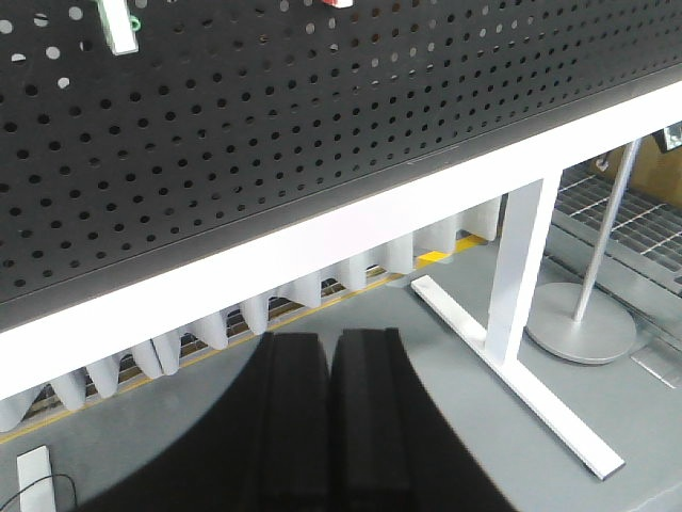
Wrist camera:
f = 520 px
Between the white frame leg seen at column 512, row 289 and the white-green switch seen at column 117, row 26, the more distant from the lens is the white frame leg.
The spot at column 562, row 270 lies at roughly 1.530 m from the camera.
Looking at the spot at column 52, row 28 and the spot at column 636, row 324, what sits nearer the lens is the spot at column 52, row 28.
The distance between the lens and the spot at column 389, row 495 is 0.067 m.
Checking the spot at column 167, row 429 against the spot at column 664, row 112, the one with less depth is the spot at column 664, row 112.
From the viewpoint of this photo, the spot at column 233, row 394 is 0.088 m away.
